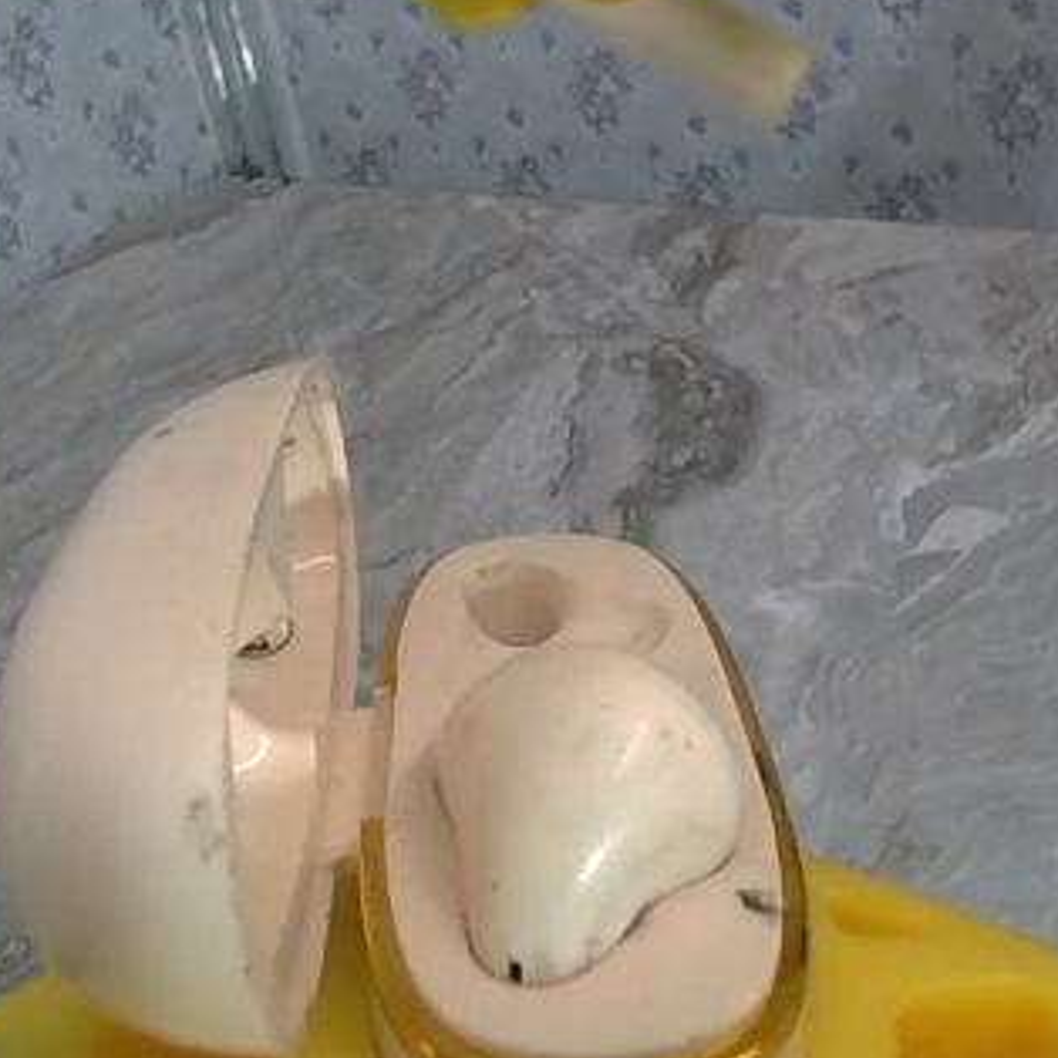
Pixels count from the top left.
In image pixel coordinates, with x growing rightward, does the seated earbud located at (587, 776) have a smaller x value than the lid? no
When the wrist drifts right in the image from above the seated earbud located at (587, 776), is it going toward or away from the lid? away from
